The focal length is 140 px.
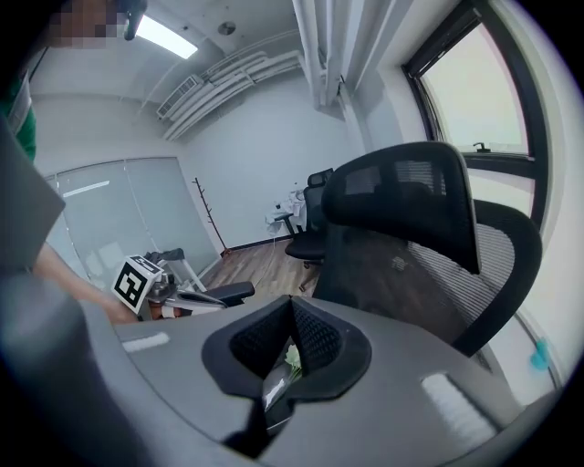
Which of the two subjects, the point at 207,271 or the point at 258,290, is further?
the point at 207,271

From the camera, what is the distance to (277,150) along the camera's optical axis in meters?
1.976

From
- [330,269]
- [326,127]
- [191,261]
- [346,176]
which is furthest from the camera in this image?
[191,261]

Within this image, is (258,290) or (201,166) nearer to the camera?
(258,290)

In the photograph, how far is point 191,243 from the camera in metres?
2.217

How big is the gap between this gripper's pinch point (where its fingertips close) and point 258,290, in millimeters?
1636

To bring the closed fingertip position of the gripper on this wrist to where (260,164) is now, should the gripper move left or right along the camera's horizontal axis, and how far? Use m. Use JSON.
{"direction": "left", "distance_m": 0.506}

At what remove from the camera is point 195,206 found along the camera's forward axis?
2477mm

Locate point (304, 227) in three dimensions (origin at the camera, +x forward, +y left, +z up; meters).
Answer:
(1.844, -0.165, -0.002)

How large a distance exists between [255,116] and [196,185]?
5.589 feet

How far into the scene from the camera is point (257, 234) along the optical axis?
2.573 metres

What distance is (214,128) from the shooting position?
1.993 m

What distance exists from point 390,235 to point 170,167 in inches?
127.74

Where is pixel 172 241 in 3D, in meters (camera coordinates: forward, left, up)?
(1.872, 1.990, -0.232)

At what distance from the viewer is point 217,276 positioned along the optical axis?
210.1 cm

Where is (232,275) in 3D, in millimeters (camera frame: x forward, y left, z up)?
(2026, 954, -760)

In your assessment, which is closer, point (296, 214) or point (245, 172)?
point (296, 214)

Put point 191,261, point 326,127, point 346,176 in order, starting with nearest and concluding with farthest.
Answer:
point 346,176 → point 326,127 → point 191,261

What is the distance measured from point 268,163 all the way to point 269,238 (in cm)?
132.9

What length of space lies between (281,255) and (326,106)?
2.392 meters

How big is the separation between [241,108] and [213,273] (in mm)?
2969

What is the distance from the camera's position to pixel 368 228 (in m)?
0.300

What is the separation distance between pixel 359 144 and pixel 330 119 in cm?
71.7

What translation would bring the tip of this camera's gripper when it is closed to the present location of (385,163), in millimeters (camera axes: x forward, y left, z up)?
(105, -179, 170)

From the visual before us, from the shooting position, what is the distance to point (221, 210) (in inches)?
98.19

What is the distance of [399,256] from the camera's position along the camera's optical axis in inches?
9.02

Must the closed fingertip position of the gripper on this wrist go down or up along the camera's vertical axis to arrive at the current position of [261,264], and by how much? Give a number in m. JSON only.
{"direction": "down", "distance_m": 0.519}
